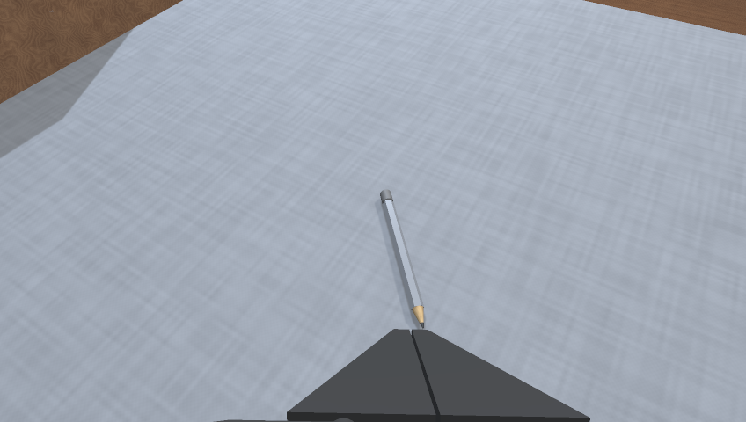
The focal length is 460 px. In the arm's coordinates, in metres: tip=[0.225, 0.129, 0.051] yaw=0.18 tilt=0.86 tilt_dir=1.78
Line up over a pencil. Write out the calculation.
Pencil: pixel (403, 257)
Going straight down, the gripper lands at: (404, 412)
Offset right in the picture ≈ 0.002 m
Offset up in the picture ≈ 0.084 m
Picture right, in the arm's axes = (cos(yaw), sin(yaw)) = (cos(0.18), sin(0.18)) = (0.984, 0.179)
Picture up, in the arm's axes = (-sin(yaw), cos(yaw)) = (-0.179, 0.984)
Move = offset right × picture right + offset up × picture up = 0.002 × (0.984, 0.179) + 0.084 × (-0.179, 0.984) = (-0.013, 0.083) m
New position = tip + move = (0.225, 0.129) + (-0.013, 0.083) = (0.212, 0.212) m
Length of the move = √((-0.013)² + 0.083²) = 0.084 m
Lined up before moving (within 0.02 m)? 0.084 ≥ 0.02, so no
